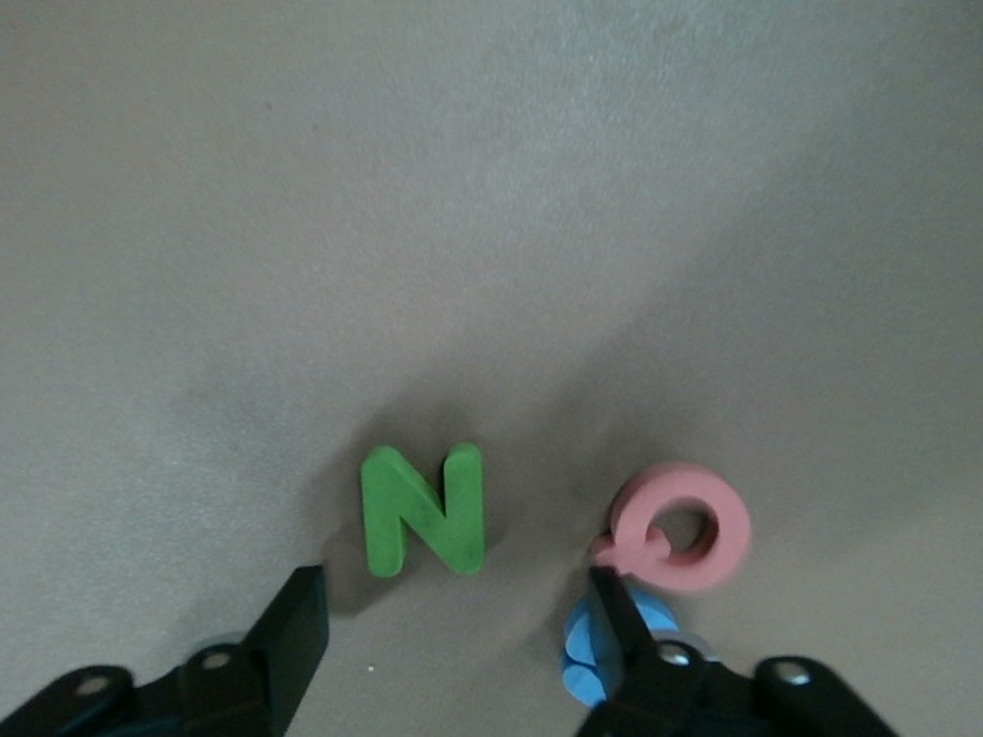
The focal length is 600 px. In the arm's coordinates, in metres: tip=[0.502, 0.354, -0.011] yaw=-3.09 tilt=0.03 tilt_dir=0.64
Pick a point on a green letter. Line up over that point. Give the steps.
Green letter: at (397, 498)
Going straight down, the gripper lands at: (455, 587)
Gap right in the image ~ -0.012 m
Gap up in the image ~ 0.031 m
Image right, in the arm's axes = (cos(yaw), sin(yaw)) = (cos(-3.09), sin(-3.09)) = (-0.999, -0.052)
Image up, in the arm's axes = (-sin(yaw), cos(yaw)) = (0.052, -0.999)
Move = gap right * image right + gap up * image up = -0.012 * (-0.999, -0.052) + 0.031 * (0.052, -0.999) = (0.014, -0.030) m
Goal = tip + move = (0.502, 0.354) + (0.014, -0.030) = (0.516, 0.324) m
Distance to move = sqrt(0.014**2 + (-0.030)**2) = 0.033 m
Lined up to begin with (within 0.02 m)? 0.033 >= 0.02, so no
